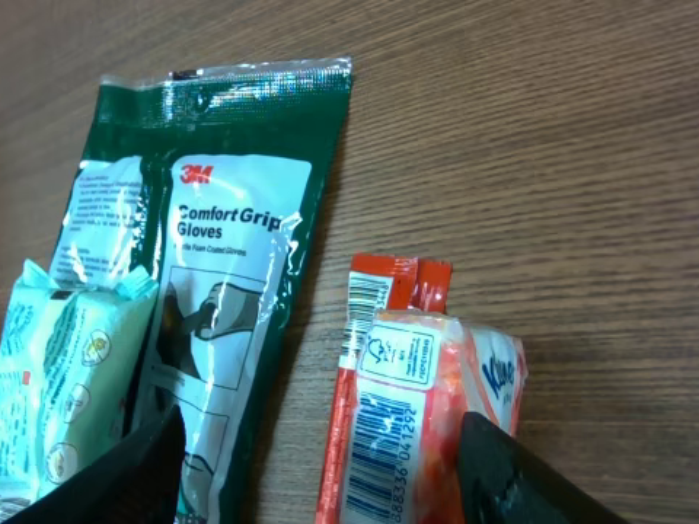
Comparing how far the surface at column 603, row 61 and the surface at column 123, row 50 are from the camera, the farther is the surface at column 123, row 50.
Looking through the camera, the surface at column 268, row 188 is about 17 cm away.
The surface at column 538, row 63 lies at roughly 16 cm from the camera.
The surface at column 246, row 201 sits 17 cm from the camera.
The actual distance between the surface at column 210, row 443 and the surface at column 123, row 50 is close to 21 cm.
Measured from the camera, the surface at column 210, row 443 is 16 cm away.
Measured from the camera, the surface at column 18, row 28 is 29 cm away.
